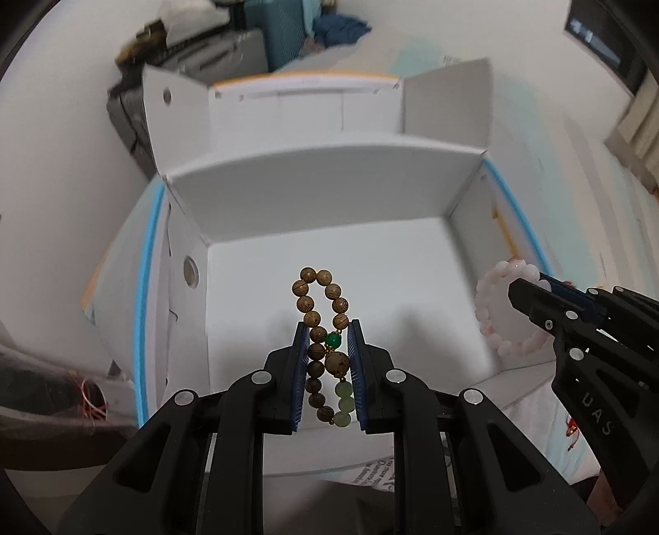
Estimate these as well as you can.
(1) Could you estimate how far the spot at x=286, y=417 is from the camera?
Solution: about 2.5 in
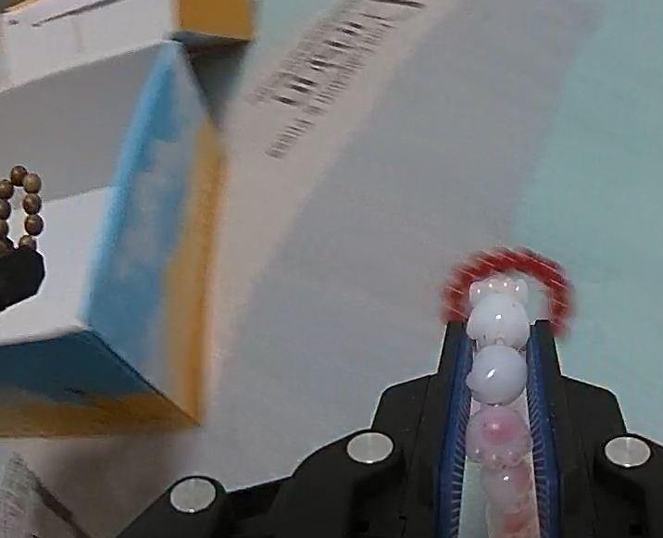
(2) Could you estimate how far the spot at x=491, y=332 is from the camera?
Solution: about 4.4 in
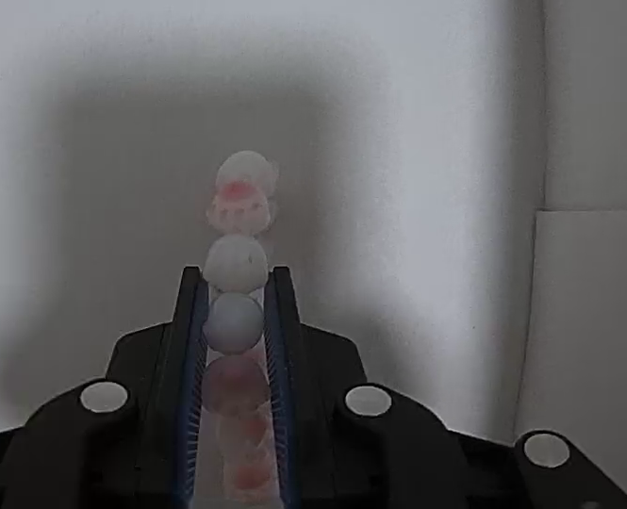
(3) Could you estimate how far the spot at x=391, y=294 is from the camera?
Solution: about 6.3 in
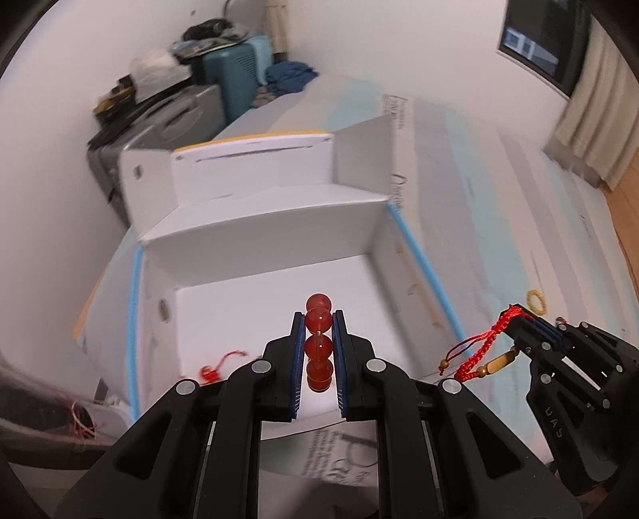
(4) Could you estimate how far the spot at x=437, y=264 is from the camera?
Solution: about 16.2 in
